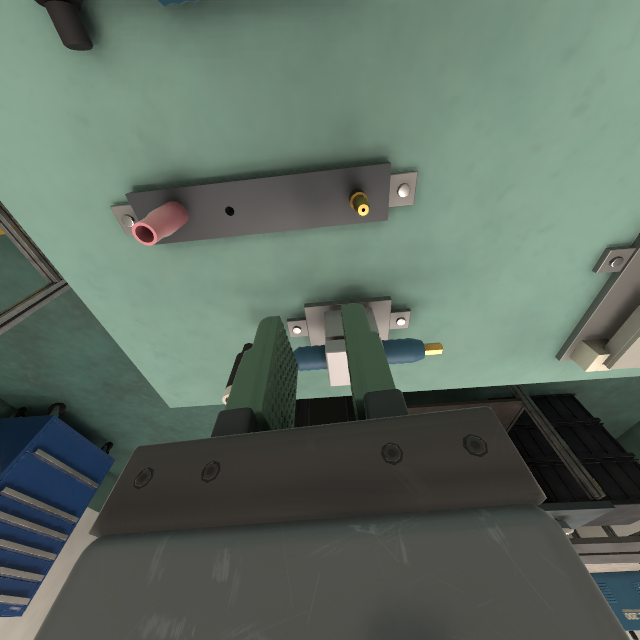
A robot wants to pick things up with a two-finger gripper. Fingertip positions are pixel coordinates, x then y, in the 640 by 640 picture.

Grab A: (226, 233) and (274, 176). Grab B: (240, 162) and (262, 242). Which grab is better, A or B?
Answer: B

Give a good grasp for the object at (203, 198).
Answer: [[236, 160], [258, 244]]

